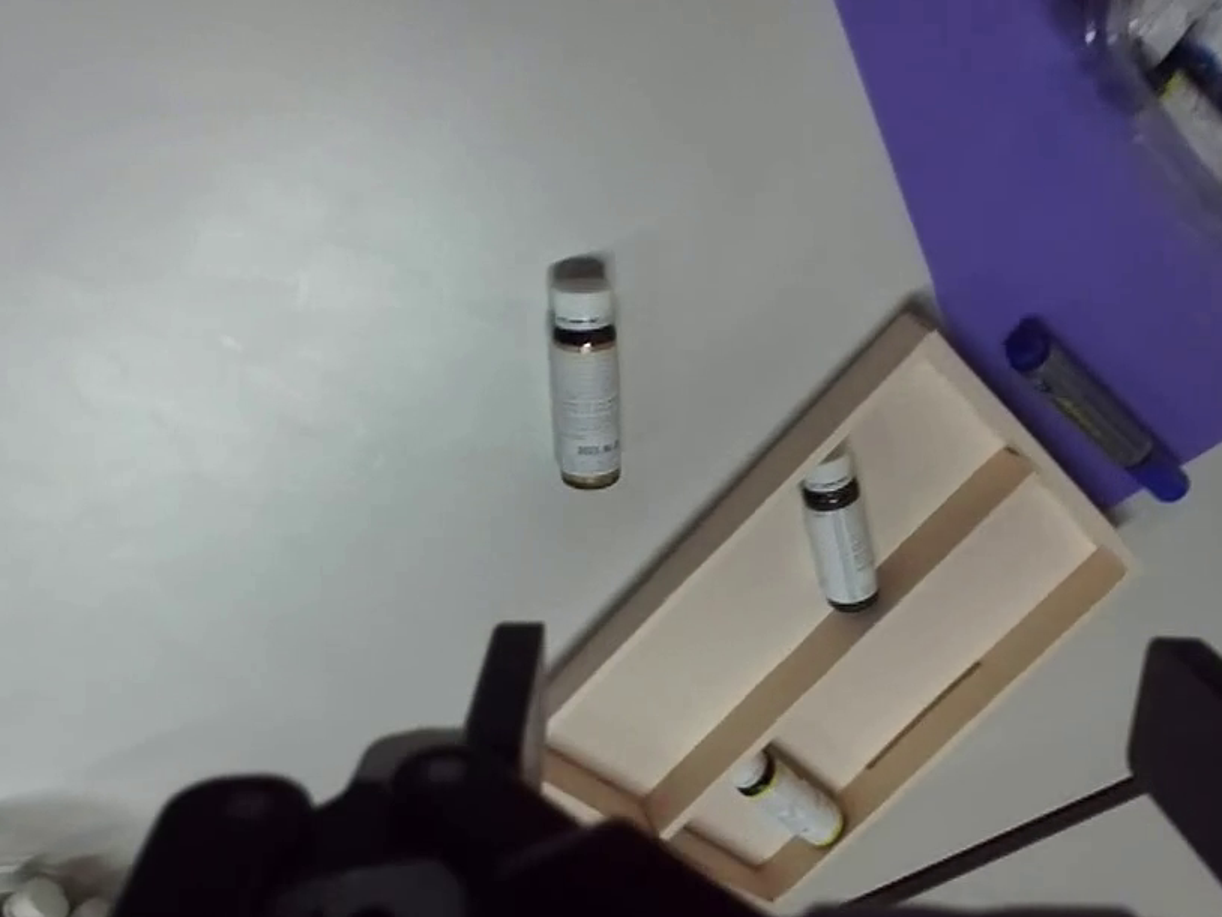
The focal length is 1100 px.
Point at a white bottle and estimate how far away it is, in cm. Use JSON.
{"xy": [584, 362], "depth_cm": 41.3}
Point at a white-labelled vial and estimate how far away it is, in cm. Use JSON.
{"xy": [778, 790], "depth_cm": 54.6}
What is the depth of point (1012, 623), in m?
0.545
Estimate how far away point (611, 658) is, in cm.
47.4
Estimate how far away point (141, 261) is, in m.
0.371
